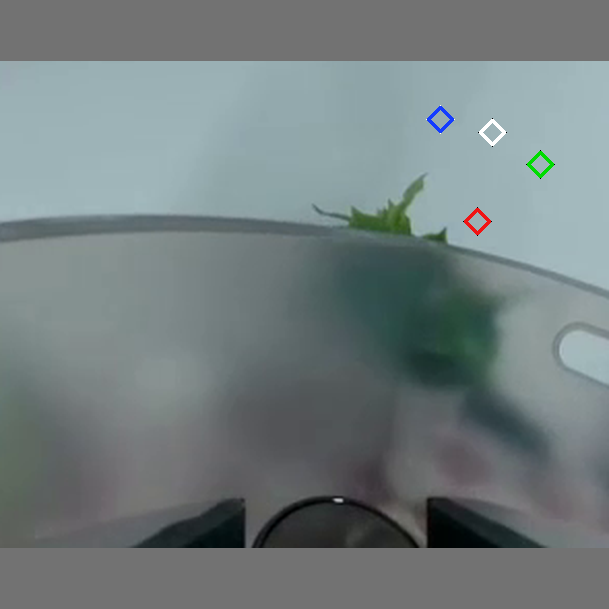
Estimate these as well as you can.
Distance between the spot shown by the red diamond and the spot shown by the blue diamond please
roughly 0.149 m
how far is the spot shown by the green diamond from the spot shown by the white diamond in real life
I get 0.111 m.
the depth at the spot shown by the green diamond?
About 0.401 m.
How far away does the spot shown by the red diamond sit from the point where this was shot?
0.409 m or so.
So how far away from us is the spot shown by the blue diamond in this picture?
Roughly 0.358 m.
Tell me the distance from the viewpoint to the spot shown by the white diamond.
About 0.373 m.
